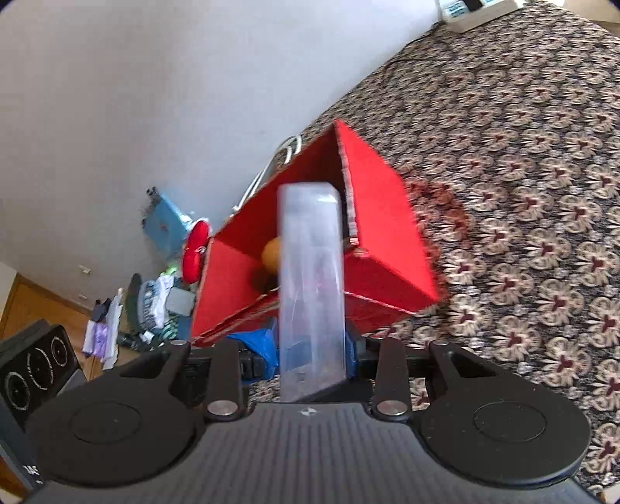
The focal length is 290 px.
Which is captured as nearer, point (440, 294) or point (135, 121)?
point (440, 294)

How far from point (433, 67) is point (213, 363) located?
0.562 metres

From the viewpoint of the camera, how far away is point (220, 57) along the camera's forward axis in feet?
1.776

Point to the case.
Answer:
[312,279]

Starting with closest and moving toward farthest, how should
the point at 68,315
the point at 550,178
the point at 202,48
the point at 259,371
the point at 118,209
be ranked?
the point at 259,371 → the point at 550,178 → the point at 202,48 → the point at 118,209 → the point at 68,315

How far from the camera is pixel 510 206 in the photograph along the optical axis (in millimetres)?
238

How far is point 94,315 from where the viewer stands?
1090 millimetres

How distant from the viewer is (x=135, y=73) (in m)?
0.537

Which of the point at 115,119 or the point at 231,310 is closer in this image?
the point at 231,310

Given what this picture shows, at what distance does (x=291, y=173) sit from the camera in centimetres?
33.0

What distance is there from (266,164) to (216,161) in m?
0.148

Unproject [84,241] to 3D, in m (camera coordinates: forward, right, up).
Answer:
(1.064, -1.056, 0.053)

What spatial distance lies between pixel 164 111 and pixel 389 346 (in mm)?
803

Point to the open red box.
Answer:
[387,248]

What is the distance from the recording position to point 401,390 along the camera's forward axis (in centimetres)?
6.1

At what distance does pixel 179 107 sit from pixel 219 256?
0.483 meters

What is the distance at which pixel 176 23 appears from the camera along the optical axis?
0.455m

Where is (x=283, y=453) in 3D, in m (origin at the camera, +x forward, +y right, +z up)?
(0.041, -0.004, -0.035)

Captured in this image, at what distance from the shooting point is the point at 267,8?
44.9 cm
